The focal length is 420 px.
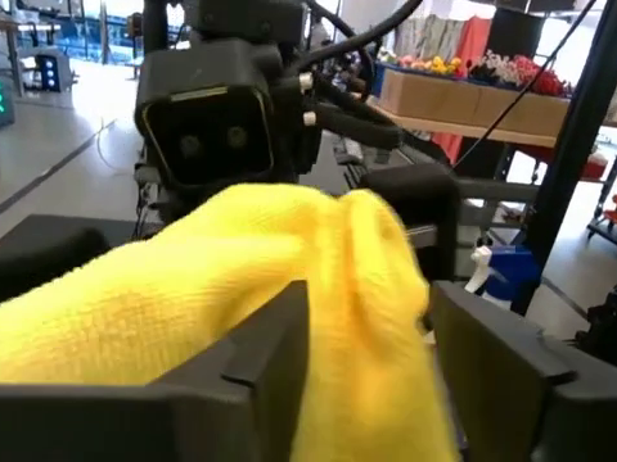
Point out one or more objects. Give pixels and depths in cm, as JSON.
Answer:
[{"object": "yellow towel", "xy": [215, 282], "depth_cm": 10.7}]

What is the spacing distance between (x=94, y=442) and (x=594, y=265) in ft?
12.629

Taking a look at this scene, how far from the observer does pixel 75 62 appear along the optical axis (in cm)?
531.2

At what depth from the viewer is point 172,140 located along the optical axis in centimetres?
16.7

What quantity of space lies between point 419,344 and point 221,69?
0.127 metres

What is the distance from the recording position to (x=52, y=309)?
0.312ft

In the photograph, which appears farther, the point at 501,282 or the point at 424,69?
the point at 424,69

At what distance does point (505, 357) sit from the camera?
0.066 m

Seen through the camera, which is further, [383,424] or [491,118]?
[491,118]

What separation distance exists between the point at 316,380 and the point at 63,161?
170.75 inches

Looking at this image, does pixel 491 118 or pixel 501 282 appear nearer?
pixel 501 282

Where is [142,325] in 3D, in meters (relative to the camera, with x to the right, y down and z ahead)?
(-0.038, 0.022, 0.097)

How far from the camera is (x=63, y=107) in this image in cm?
540.5

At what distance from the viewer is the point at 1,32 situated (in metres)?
4.812

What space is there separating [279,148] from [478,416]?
0.431ft

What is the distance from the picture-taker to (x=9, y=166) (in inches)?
137.71

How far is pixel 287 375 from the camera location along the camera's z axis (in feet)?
0.251

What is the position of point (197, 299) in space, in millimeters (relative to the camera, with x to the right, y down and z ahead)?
(-27, 17, 103)
